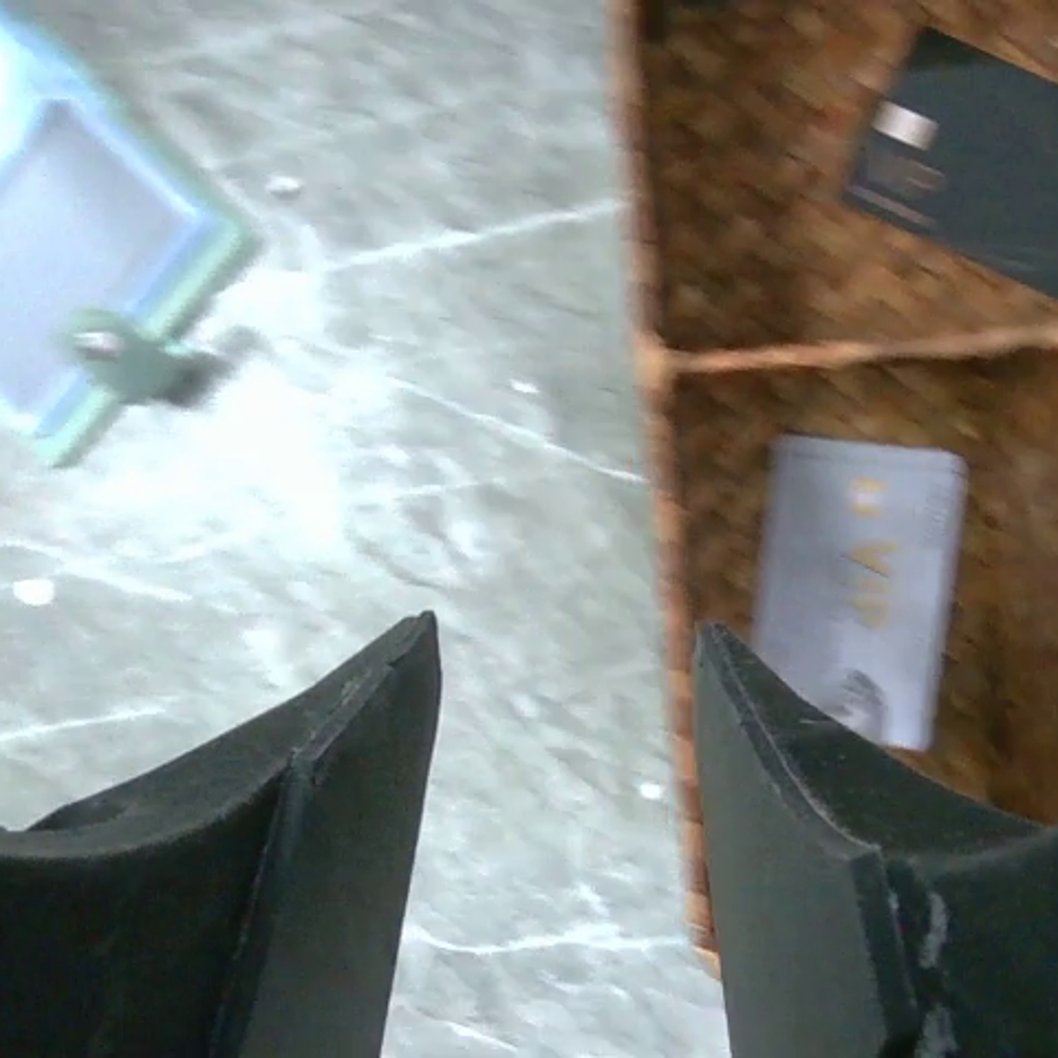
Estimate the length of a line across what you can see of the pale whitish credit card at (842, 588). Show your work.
True span ≈ 5.8 cm
Opposite edges: (760, 579), (950, 602)
Span in pixels = √((950 - 760)² + (602 - 579)²) = 191 px
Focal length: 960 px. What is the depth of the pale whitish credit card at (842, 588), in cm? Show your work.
Depth = focal length · true span / span in pixels = 960 · 5.8 / 191 = 29.2 cm
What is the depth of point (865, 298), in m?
0.283
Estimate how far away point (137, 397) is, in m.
0.295
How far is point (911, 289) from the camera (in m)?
0.282
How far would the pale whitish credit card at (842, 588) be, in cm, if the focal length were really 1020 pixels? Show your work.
Depth = focal length · true span / span in pixels = 1020 · 5.8 / 191 = 31.0 cm
